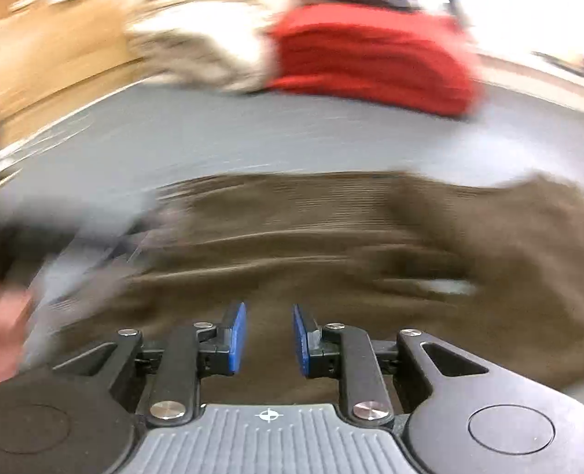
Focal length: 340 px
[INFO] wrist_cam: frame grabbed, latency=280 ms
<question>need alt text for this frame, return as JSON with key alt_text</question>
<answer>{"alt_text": "Wrist camera view of a two-finger gripper over crumpled brown fabric on a grey surface"}</answer>
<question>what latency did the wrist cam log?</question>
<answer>The logged latency is 280 ms.</answer>
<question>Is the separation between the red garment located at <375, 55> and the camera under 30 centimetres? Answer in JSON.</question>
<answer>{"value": false}</answer>
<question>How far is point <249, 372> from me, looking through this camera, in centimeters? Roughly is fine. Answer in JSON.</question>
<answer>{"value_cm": 29}</answer>
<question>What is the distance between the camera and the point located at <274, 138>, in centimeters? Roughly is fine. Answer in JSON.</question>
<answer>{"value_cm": 70}</answer>
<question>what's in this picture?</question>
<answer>A black two-finger gripper points at a crumpled brown cloth on a grey surface, with a red fabric item and a cream one blurred in the background.</answer>
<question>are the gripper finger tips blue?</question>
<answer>Yes, both are blue.</answer>
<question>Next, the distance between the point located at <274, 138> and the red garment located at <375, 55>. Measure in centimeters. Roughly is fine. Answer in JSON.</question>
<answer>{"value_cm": 36}</answer>
